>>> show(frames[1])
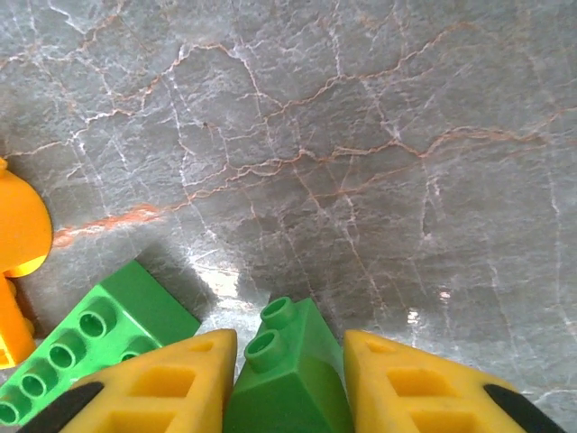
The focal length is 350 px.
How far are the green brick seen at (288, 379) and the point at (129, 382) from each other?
1.2 inches.
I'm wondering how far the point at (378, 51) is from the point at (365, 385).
3.1 inches.
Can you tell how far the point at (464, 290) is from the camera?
4.1 inches.
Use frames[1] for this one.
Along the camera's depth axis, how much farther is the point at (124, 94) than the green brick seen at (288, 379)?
1.2 inches.
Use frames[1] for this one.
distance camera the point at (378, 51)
3.6 inches.
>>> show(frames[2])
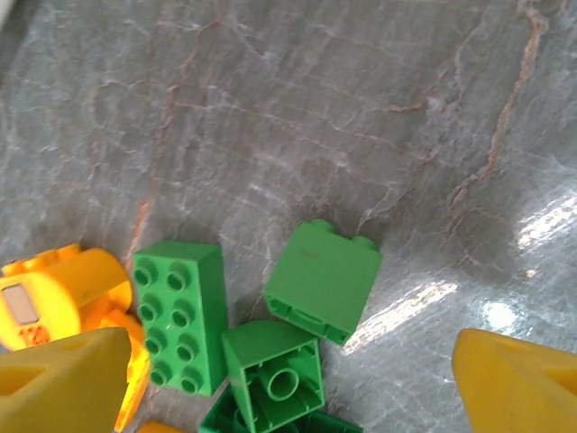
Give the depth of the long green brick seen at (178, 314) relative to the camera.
5.7 inches.
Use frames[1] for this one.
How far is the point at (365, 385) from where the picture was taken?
2.7 inches.
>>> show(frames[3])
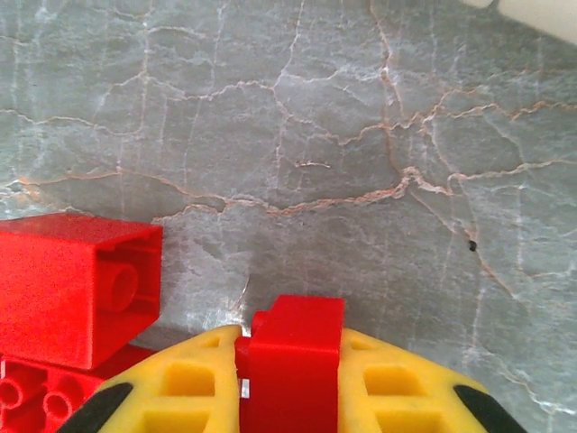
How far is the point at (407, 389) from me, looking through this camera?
2.6 inches.
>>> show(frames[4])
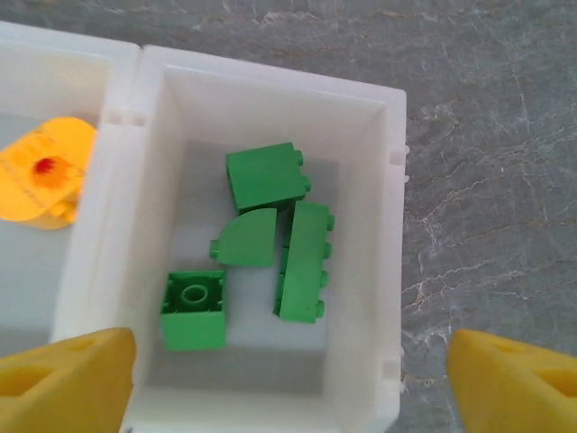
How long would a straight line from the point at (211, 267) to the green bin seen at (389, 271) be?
4.2 inches.
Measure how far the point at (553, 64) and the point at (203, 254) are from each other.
12.2 inches.
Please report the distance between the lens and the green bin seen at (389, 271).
5.8 inches.
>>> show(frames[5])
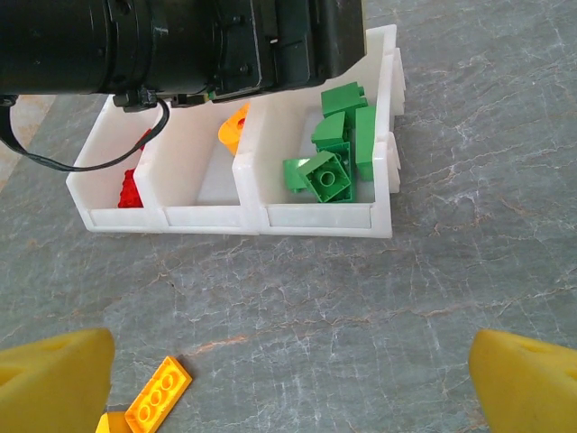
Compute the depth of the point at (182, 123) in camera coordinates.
15.6 inches.
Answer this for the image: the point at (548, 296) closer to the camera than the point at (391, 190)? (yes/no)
Yes.
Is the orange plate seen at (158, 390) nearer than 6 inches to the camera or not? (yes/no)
No.
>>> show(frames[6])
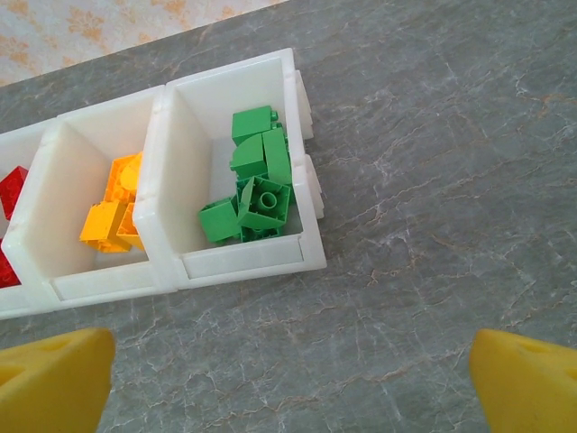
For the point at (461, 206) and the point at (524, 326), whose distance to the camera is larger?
The point at (461, 206).
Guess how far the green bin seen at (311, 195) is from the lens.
9.3 inches.
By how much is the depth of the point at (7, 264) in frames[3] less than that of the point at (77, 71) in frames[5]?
2.2 inches.
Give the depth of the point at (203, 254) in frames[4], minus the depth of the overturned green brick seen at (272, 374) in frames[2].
2.9 inches.
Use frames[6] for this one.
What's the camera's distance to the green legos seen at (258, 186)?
10.8 inches.
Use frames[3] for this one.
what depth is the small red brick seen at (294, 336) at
2.9 inches.
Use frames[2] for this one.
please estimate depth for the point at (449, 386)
5.3 inches.
